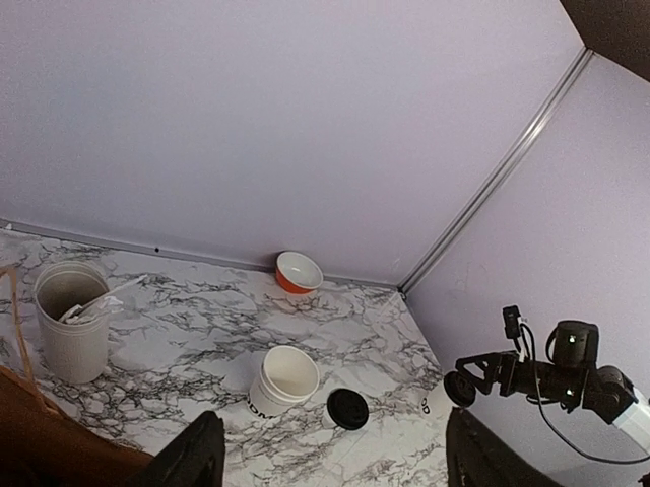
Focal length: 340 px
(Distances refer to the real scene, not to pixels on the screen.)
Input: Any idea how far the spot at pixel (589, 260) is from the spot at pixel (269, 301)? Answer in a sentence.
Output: The 3D distance between the spot at pixel (589, 260) and the spot at pixel (269, 301) comes to 0.754 meters.
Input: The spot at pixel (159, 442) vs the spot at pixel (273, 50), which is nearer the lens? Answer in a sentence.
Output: The nearer to the camera, of the spot at pixel (159, 442) and the spot at pixel (273, 50), is the spot at pixel (159, 442).
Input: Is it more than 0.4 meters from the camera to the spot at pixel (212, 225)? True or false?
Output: True.
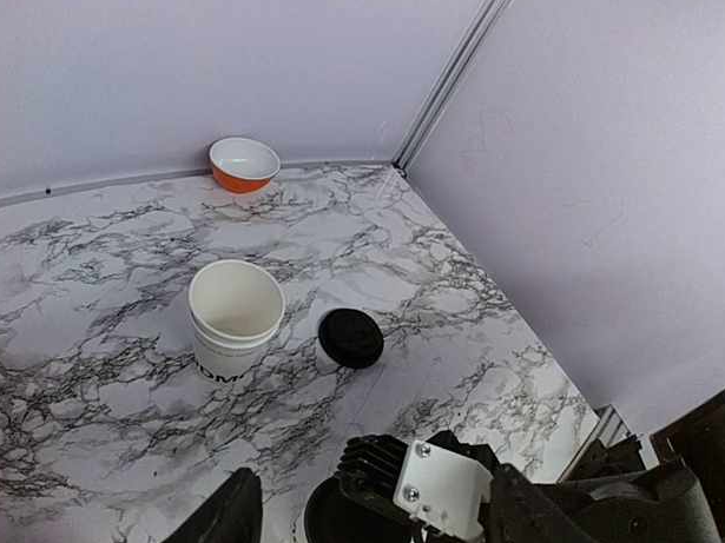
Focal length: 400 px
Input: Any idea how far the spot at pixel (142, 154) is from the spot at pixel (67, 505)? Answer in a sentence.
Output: The 3D distance between the spot at pixel (142, 154) and the spot at pixel (67, 505) comes to 0.505 meters.
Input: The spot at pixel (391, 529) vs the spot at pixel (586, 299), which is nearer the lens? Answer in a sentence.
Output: The nearer to the camera, of the spot at pixel (391, 529) and the spot at pixel (586, 299), is the spot at pixel (391, 529).
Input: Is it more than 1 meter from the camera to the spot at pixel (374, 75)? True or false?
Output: False.
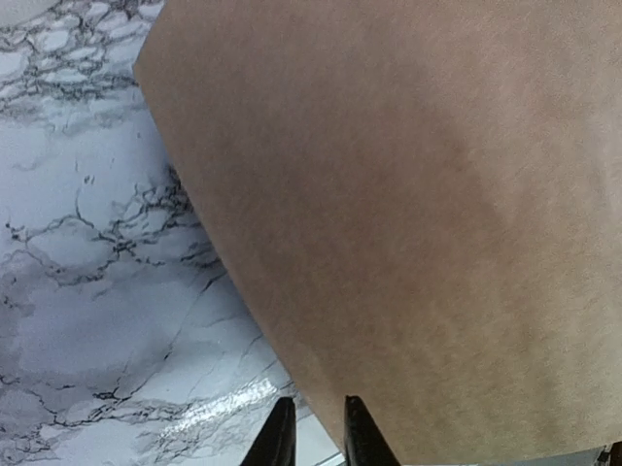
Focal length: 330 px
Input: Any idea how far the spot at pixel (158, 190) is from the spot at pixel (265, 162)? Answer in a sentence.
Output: The 3D distance between the spot at pixel (158, 190) and the spot at pixel (265, 162) comes to 0.110 meters.
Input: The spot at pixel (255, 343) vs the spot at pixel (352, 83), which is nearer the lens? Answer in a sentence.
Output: The nearer to the camera, of the spot at pixel (255, 343) and the spot at pixel (352, 83), is the spot at pixel (352, 83).
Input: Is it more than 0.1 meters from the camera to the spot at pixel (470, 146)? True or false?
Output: False.
